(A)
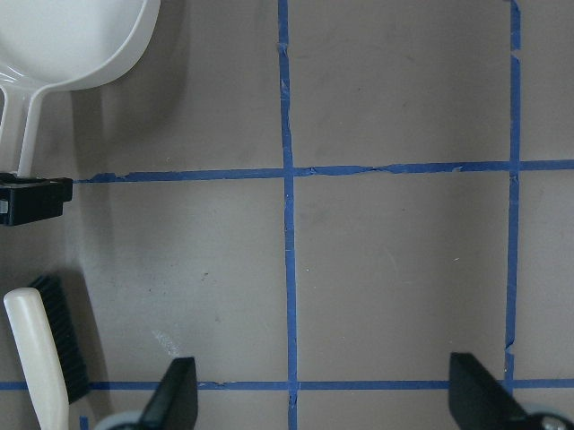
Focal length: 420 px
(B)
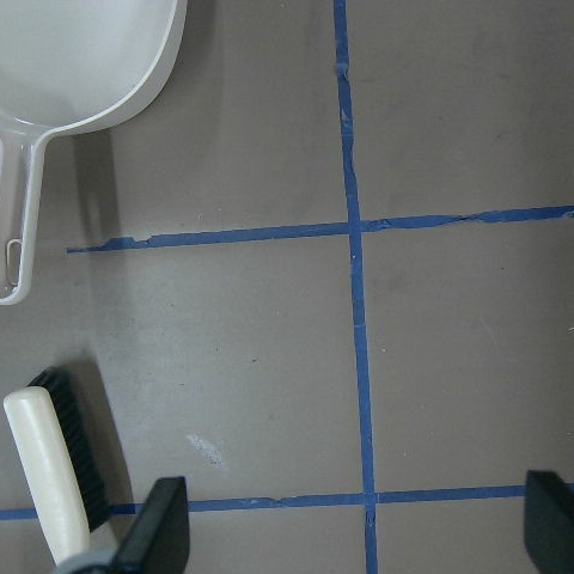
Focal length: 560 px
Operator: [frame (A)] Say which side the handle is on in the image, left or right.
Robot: left
